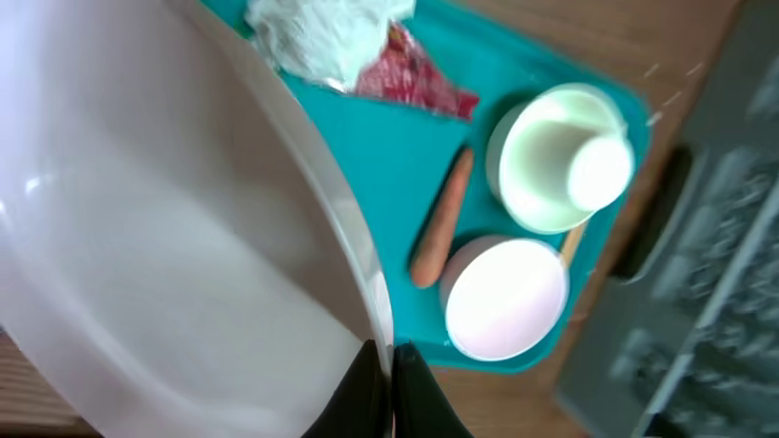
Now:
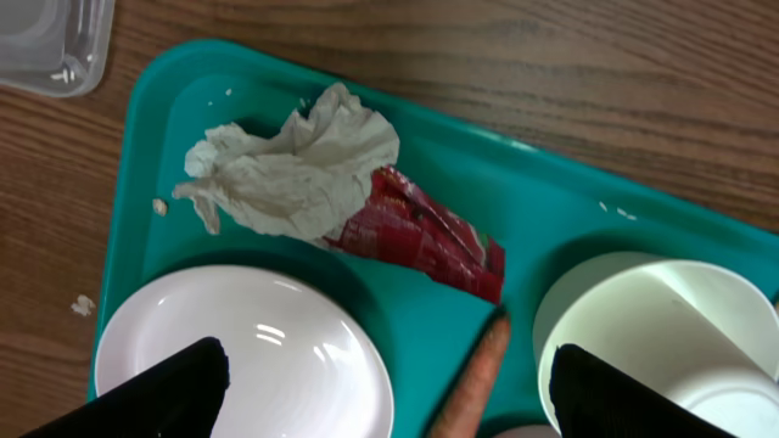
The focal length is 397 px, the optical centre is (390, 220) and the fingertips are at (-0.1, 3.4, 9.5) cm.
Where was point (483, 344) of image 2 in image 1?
[456, 167]
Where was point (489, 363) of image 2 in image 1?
[462, 180]
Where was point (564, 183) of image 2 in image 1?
[502, 51]
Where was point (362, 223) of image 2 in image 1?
[372, 76]
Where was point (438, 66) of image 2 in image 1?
out of view
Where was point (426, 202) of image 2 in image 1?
[422, 54]
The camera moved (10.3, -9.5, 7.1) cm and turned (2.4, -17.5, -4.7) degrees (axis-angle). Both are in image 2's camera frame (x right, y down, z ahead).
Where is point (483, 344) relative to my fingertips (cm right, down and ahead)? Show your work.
In image 1: (456, 167)
Lens distortion: small
Corrected for the turn = (456, 167) rotated by (-2.4, 17.5, 4.7) degrees = (595, 191)
Parallax in y = 191 - 344 = -153 px
Pixels from centre = 191 - 220 = -29 px
Depth = (focal length · move down - pixels from centre · move ahead) / parallax = (397 · (-9.5) - (-29) · 7.1) / (-153) = (-3771.5 - (-205.9)) / (-153) = -3565.6 / (-153) = 23.3 cm
Right of the camera = (x - centre x) · depth / focal length = (483 - 390) · 23.3 / 397 = 5.5 cm
Down from the camera = (y - centre y) · depth / focal length = (344 - 220) · 23.3 / 397 = 7.3 cm
From the fingertips = (right, down, depth) - fingertips = (5.5, 7.3, 23.3) - (-0.1, 3.4, 9.5) = (5.6, 3.9, 13.8) cm
Between the fingers? no
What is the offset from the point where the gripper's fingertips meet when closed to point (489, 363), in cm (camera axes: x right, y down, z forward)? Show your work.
In image 1: (462, 180)
Lens distortion: small
Corrected for the turn = (462, 180) rotated by (-2.4, 17.5, 4.7) degrees = (601, 205)
Parallax in y = 205 - 363 = -158 px
Pixels from centre = 205 - 220 = -15 px
Depth = (focal length · move down - pixels from centre · move ahead) / parallax = (397 · (-9.5) - (-15) · 7.1) / (-158) = (-3771.5 - (-106.5)) / (-158) = -3665 / (-158) = 23.2 cm
Right of the camera = (x - centre x) · depth / focal length = (489 - 390) · 23.2 / 397 = 5.8 cm
Down from the camera = (y - centre y) · depth / focal length = (363 - 220) · 23.2 / 397 = 8.4 cm
From the fingertips = (right, down, depth) - fingertips = (5.8, 8.4, 23.2) - (-0.1, 3.4, 9.5) = (5.9, 5.0, 13.7) cm
Between the fingers? no
